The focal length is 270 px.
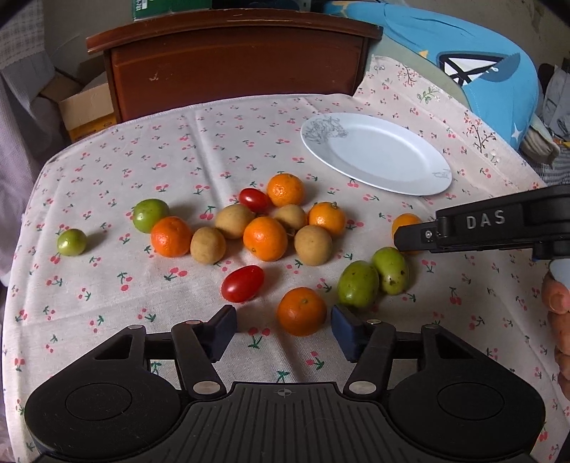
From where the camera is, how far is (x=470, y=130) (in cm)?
28.7

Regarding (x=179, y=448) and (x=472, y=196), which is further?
(x=472, y=196)

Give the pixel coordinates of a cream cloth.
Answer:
[177, 149]

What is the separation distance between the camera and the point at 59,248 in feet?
0.561

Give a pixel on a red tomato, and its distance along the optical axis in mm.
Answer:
[243,283], 168 mm

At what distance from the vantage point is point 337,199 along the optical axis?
0.252 m

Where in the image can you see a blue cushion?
(481, 67)

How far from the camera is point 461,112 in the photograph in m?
0.287

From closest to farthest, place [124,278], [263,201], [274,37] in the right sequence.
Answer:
[124,278]
[263,201]
[274,37]

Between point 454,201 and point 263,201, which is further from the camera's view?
point 454,201

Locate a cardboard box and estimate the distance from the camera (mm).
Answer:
(85,113), 371 mm

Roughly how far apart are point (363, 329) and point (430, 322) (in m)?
0.106

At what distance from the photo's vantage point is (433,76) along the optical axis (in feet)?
1.006

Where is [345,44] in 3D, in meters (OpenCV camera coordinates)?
(0.110, -0.371, 0.376)

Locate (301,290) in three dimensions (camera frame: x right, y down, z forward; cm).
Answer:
(0.9, 2.6, 15.9)

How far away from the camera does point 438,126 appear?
336 millimetres

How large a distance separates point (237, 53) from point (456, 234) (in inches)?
15.82

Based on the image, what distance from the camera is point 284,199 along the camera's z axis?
22.5 cm

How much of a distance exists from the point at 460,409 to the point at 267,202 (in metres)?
0.209

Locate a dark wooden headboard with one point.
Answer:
[234, 60]

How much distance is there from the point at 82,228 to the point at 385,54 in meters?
0.544

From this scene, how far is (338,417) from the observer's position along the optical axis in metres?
0.050
